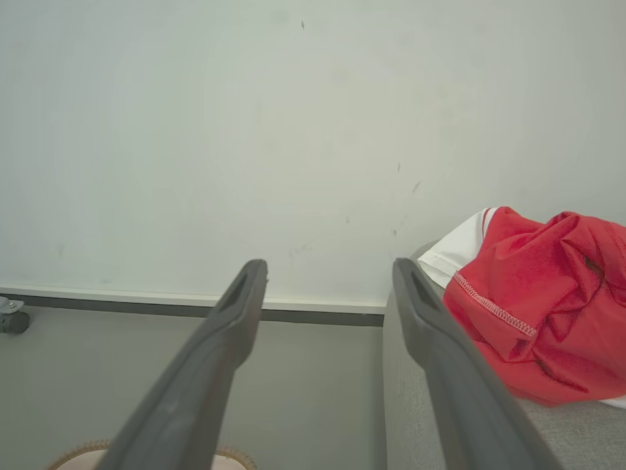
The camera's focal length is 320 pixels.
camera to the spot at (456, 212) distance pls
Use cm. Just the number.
54.9
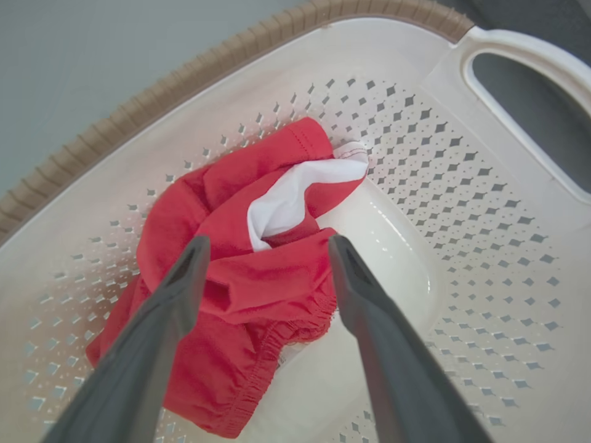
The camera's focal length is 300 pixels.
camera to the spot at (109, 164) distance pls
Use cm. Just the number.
13.4
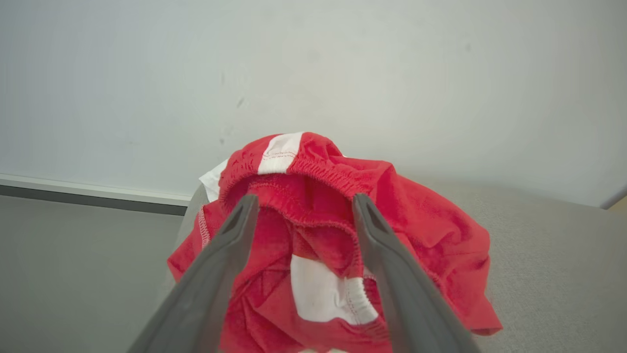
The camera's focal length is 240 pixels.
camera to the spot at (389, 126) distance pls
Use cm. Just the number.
46.9
